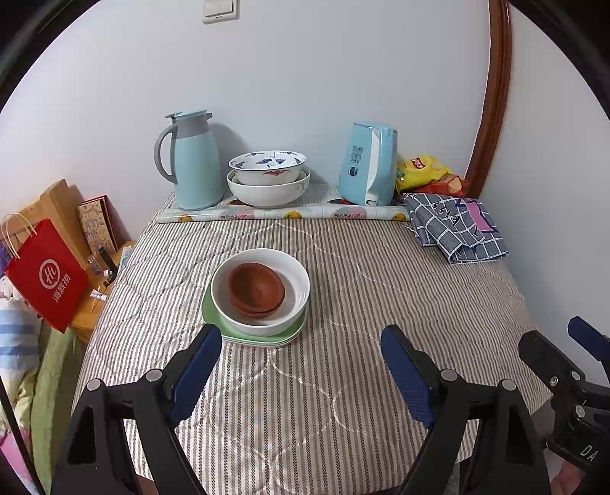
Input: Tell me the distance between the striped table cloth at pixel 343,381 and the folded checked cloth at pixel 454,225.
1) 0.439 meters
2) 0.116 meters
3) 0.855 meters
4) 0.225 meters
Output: 1)
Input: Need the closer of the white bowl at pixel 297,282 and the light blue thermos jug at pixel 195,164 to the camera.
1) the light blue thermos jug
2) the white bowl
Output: 2)
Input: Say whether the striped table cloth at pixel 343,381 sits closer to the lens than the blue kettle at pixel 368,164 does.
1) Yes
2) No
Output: 1)
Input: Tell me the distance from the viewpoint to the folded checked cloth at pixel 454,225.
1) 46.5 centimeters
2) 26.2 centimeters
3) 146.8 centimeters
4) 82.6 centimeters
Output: 1)
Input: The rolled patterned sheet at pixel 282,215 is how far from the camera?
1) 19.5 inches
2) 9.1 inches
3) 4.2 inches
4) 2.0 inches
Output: 1)
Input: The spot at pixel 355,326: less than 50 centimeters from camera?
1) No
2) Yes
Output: 2)
